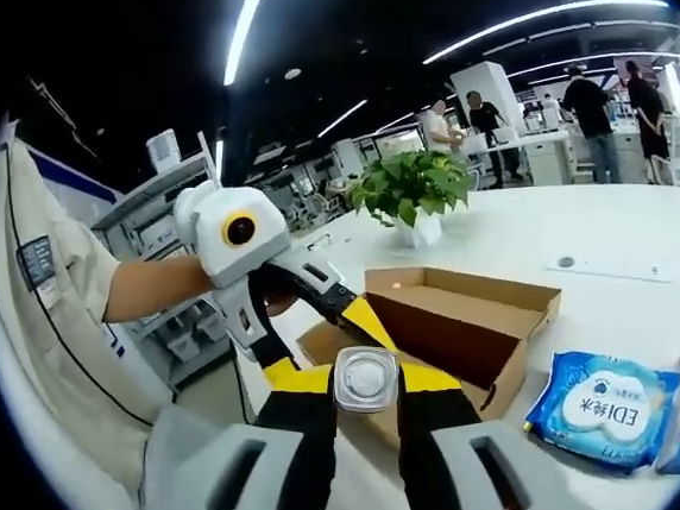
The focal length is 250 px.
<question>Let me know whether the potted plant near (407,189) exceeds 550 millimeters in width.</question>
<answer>no</answer>
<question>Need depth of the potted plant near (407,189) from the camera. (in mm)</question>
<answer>around 666 millimeters</answer>
